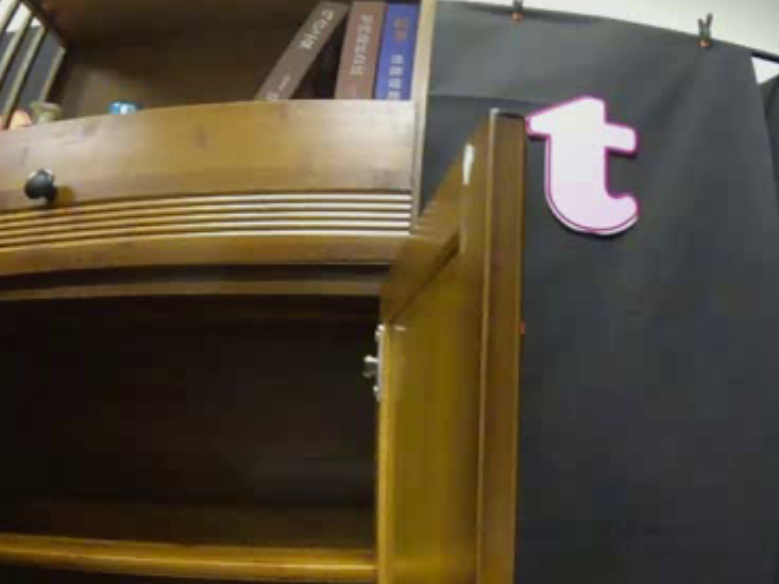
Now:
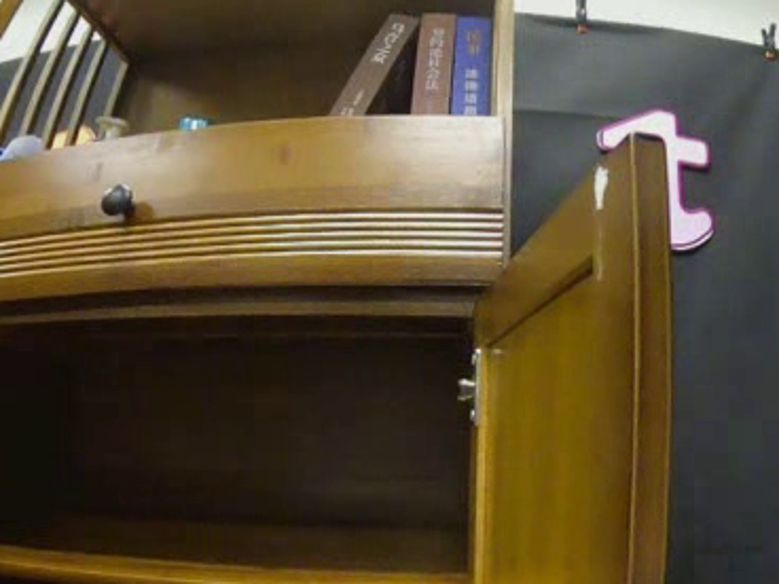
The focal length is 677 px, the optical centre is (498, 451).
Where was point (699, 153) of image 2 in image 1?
[627, 140]
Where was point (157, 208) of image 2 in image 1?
[79, 191]
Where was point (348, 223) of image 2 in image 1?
[261, 204]
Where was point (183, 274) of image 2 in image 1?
[101, 254]
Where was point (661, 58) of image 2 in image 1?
[594, 46]
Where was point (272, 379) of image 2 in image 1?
[194, 362]
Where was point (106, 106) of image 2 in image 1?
[41, 92]
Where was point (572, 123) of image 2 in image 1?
[502, 110]
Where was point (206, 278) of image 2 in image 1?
[122, 260]
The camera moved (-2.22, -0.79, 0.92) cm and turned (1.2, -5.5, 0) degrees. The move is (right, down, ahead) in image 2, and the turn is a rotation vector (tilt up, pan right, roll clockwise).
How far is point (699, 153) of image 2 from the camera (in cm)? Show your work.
Match in image 1: (627, 140)
Lens distortion: too large to triangulate
Estimated depth: about 108.5 cm
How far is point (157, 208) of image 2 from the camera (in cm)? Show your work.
Match in image 1: (79, 191)
Lens distortion: too large to triangulate
Estimated depth: about 42.7 cm
